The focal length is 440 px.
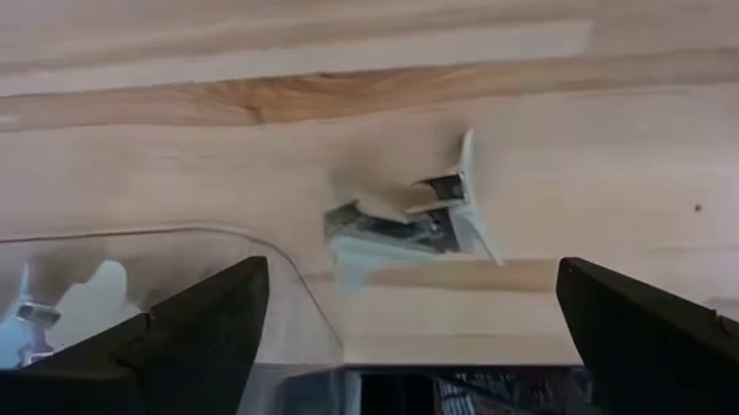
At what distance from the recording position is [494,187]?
14.0 cm

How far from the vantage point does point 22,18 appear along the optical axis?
0.322 feet

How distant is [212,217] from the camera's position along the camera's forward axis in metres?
0.160

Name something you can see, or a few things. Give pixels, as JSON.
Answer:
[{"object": "staple remover", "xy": [408, 219]}]

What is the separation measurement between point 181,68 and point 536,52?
0.085 meters

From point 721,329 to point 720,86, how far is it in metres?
0.068

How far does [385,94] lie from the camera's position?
0.365ft

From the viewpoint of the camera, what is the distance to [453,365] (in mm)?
285

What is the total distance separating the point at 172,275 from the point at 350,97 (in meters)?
0.133

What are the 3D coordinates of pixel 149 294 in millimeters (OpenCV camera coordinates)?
(-100, 40, 200)

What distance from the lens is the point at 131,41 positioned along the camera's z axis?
10.2 centimetres

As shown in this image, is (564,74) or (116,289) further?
(116,289)

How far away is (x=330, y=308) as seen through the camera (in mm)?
222

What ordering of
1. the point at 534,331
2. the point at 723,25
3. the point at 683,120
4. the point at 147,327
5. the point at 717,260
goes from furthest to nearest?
1. the point at 534,331
2. the point at 717,260
3. the point at 683,120
4. the point at 723,25
5. the point at 147,327

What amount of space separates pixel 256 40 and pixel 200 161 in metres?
0.050

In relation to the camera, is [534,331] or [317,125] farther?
[534,331]

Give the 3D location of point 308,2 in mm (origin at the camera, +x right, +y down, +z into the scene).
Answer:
(-13, -43, 92)

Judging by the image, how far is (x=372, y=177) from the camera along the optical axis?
0.454 ft
